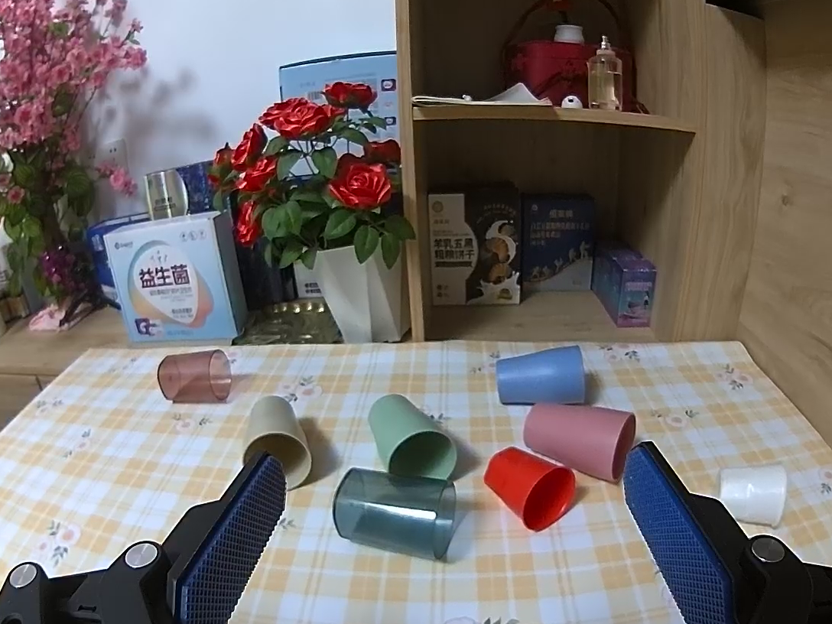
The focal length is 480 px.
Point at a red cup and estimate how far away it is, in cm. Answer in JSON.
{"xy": [541, 489], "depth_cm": 41.8}
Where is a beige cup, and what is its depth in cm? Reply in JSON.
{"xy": [273, 430], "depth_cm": 43.0}
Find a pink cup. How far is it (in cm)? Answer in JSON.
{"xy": [592, 440], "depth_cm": 42.9}
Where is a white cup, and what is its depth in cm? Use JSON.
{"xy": [753, 492], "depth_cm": 35.1}
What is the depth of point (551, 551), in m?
0.376
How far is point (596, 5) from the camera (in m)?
0.728
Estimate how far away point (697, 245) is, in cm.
65.1
